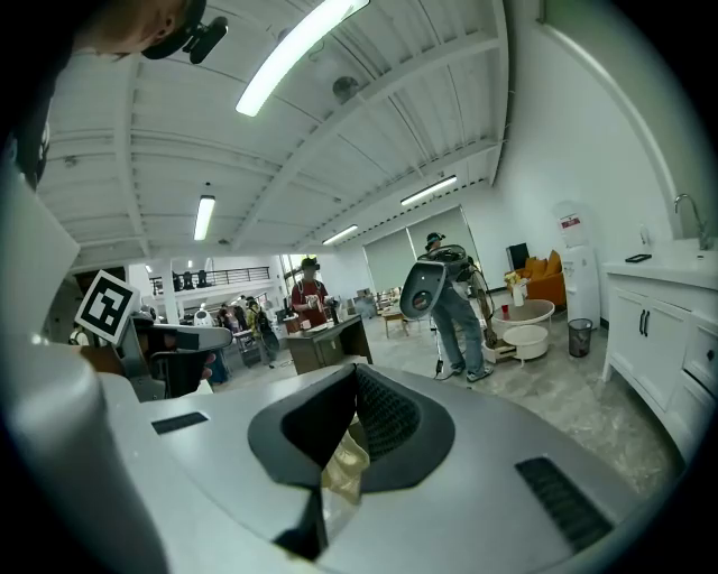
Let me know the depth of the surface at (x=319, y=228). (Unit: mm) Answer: About 4114 millimetres.
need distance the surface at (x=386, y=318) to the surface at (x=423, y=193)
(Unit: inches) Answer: About 95.4 inches.
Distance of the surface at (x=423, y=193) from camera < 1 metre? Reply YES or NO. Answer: NO.
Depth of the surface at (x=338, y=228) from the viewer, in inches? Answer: About 162.7 inches.
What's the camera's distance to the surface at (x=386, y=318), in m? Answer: About 2.985 metres.
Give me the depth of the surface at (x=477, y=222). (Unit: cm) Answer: About 349.2 centimetres.
